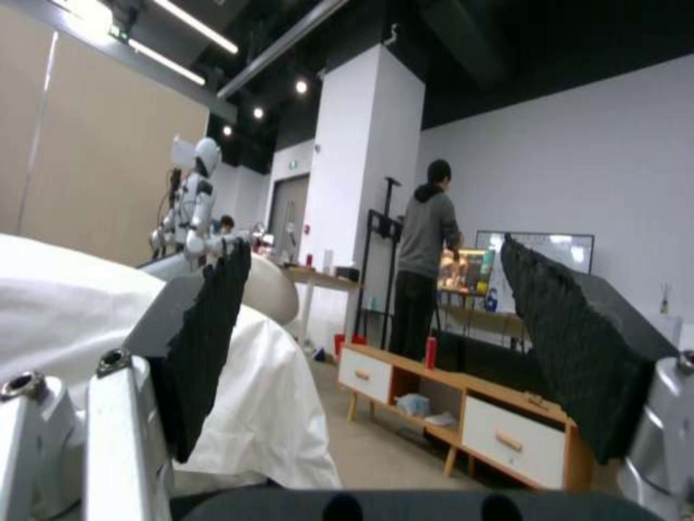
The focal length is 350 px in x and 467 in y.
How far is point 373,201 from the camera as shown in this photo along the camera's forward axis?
4484 millimetres

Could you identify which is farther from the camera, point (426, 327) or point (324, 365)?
point (324, 365)

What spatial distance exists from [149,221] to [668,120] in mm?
5417

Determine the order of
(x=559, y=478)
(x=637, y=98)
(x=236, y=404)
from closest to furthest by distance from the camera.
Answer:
1. (x=236, y=404)
2. (x=559, y=478)
3. (x=637, y=98)

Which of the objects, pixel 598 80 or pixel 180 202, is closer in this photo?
pixel 180 202

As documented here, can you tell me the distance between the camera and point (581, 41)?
4.426 meters

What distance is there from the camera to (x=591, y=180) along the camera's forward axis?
4110mm

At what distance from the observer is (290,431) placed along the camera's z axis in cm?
57.2

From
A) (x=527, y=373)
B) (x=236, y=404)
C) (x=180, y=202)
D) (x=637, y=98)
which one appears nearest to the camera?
(x=236, y=404)

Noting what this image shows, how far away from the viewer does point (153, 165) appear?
139.81 inches

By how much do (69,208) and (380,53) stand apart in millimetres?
3636

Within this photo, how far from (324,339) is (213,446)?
3.803 meters

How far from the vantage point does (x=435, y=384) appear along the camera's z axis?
2.050 m

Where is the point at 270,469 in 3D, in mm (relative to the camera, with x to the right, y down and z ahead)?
(-128, 254, 557)

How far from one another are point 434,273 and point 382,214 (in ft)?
5.996

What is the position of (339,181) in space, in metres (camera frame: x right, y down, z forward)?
(-0.144, -0.773, 4.720)

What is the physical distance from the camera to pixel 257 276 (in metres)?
2.917

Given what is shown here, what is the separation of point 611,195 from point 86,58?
5474 mm

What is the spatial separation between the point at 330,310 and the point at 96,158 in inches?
103.35

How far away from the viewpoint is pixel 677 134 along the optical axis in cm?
359.3

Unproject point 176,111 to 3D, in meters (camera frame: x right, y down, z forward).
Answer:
(-1.831, -1.160, 3.677)

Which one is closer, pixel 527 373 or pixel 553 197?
pixel 527 373

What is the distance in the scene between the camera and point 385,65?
15.125 feet
